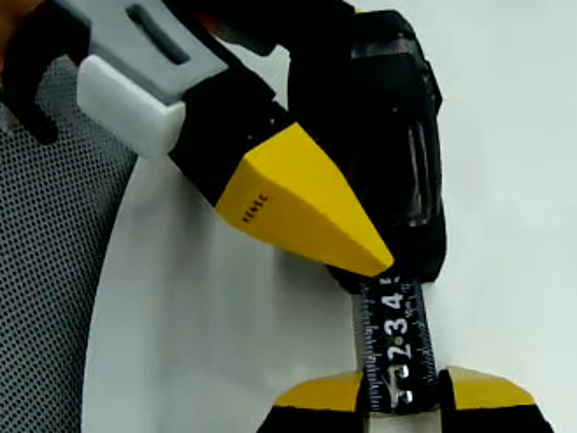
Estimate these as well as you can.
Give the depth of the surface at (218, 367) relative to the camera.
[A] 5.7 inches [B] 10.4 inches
A
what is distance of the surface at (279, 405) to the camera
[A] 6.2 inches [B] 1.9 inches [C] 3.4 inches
C
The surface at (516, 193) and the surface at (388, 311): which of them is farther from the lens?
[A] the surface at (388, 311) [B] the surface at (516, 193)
B
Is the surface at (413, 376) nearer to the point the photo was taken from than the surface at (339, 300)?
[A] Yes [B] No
A
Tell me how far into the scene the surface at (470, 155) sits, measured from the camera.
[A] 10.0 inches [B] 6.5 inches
B
